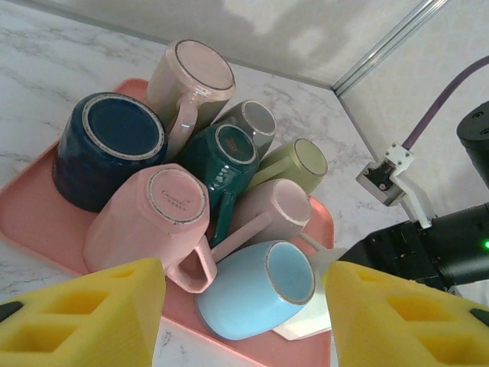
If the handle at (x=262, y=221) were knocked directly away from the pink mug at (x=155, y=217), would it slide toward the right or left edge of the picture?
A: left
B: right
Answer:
B
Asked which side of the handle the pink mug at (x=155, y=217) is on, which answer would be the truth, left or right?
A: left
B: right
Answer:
A
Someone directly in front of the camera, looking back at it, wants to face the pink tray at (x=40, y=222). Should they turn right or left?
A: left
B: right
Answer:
B
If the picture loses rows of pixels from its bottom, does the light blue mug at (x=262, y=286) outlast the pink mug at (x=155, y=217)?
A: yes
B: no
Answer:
B
